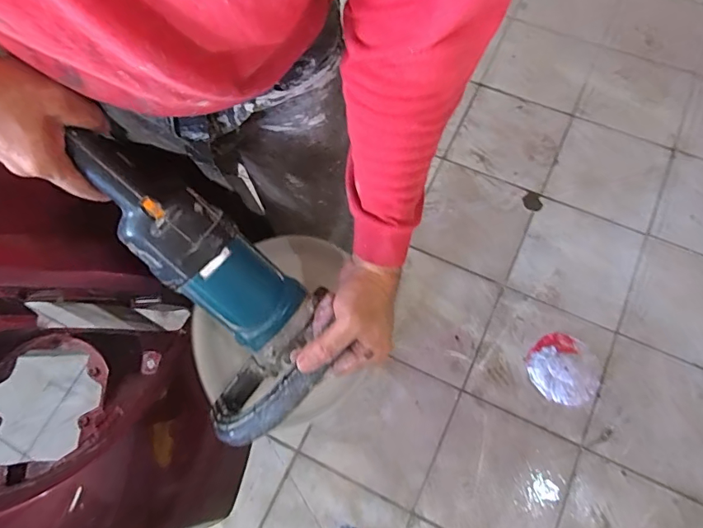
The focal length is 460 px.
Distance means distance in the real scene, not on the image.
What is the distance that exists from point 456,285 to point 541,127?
575 mm

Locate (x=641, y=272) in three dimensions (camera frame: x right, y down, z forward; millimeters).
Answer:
(753, 23, 1183)

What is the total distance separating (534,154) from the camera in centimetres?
132.5

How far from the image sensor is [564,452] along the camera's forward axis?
1.066 metres

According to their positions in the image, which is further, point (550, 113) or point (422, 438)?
point (550, 113)

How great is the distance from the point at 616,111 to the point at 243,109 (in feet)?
4.175

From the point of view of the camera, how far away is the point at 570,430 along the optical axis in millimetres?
1077

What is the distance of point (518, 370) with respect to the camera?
3.710ft

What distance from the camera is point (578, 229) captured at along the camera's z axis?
122.0cm

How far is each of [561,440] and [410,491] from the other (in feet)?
1.226

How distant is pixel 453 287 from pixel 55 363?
41.46 inches

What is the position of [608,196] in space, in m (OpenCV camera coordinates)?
(0.719, -0.187, 1.276)

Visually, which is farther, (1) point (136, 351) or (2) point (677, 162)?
(2) point (677, 162)

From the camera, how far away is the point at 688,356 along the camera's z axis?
1114 millimetres

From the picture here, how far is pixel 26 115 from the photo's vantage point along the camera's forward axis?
0.355 m

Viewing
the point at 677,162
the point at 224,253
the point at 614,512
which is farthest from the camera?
the point at 677,162

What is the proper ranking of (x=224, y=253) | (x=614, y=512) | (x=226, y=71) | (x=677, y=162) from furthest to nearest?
(x=677, y=162), (x=614, y=512), (x=224, y=253), (x=226, y=71)

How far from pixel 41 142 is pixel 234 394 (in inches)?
12.03

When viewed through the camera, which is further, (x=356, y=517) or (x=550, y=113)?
(x=550, y=113)

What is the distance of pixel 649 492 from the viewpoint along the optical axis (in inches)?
40.28

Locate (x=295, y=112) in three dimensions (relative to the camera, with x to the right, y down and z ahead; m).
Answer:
(-0.061, -0.166, 0.511)

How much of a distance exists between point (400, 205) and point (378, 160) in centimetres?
4.6

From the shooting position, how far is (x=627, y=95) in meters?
1.334
